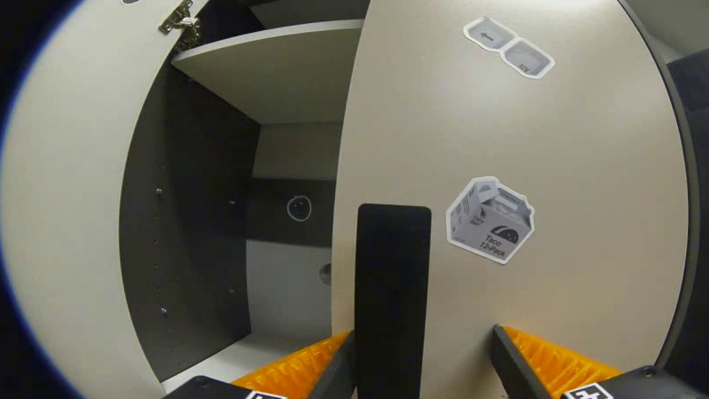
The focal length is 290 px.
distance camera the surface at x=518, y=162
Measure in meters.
Depth: 0.136 m.

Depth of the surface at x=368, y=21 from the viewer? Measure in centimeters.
Roughly 16.5 cm from the viewpoint.

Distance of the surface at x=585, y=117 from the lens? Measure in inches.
I'd estimate 5.0 in.

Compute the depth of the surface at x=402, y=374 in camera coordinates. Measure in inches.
4.1 in, roughly.

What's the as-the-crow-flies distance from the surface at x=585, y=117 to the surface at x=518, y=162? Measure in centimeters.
Approximately 6.6 cm.

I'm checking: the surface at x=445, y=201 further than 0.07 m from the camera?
Yep

